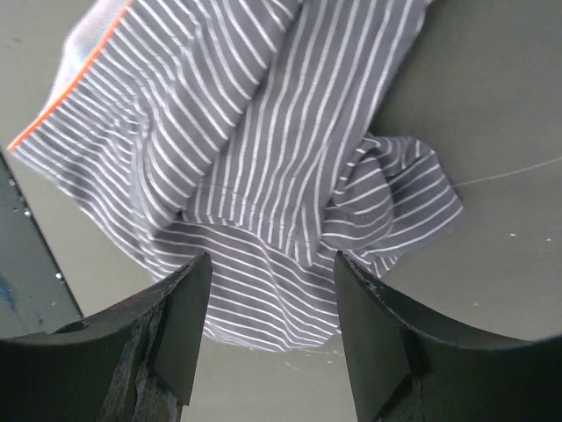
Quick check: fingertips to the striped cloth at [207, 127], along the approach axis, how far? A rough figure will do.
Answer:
0.04 m
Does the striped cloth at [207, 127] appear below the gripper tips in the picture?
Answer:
No
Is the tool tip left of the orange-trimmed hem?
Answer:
No
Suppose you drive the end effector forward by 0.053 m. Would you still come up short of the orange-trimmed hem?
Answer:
Yes
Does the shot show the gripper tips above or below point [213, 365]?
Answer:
Above
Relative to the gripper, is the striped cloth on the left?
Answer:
Yes
